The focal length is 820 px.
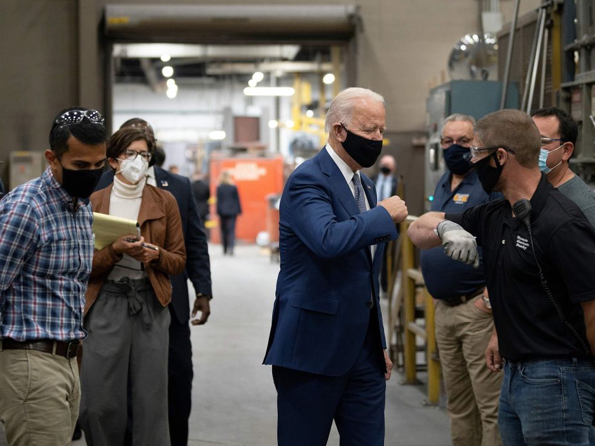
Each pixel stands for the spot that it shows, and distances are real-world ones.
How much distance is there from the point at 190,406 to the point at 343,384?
1.92 m

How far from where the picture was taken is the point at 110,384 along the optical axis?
3.49 m

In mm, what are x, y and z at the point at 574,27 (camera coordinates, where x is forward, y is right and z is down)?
(6366, 2158, -1529)

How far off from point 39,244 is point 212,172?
63.6 ft

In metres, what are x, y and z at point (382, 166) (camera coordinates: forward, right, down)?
(11.21, 1.16, -0.78)

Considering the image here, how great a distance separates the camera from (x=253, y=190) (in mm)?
21460

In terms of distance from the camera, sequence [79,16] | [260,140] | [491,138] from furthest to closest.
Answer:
1. [260,140]
2. [79,16]
3. [491,138]

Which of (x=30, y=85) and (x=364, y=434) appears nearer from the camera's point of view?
(x=364, y=434)

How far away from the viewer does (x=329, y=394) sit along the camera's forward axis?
9.18 feet

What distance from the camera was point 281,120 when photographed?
28.4 metres

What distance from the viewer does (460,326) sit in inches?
154

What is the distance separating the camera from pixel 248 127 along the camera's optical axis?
2512 centimetres

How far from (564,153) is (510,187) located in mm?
762

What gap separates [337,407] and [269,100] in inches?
1059

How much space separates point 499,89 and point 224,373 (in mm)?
3554

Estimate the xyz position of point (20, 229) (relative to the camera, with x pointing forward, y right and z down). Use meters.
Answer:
(2.44, -0.82, 0.02)

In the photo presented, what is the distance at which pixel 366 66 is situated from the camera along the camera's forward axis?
11706 millimetres

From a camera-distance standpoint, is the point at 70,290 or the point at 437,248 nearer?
the point at 70,290

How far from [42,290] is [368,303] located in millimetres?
1067

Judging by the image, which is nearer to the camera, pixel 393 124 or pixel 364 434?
pixel 364 434

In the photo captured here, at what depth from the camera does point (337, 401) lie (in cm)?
283

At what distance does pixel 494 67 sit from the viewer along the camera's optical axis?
28.5 ft

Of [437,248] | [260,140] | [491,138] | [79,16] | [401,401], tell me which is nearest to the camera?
[491,138]
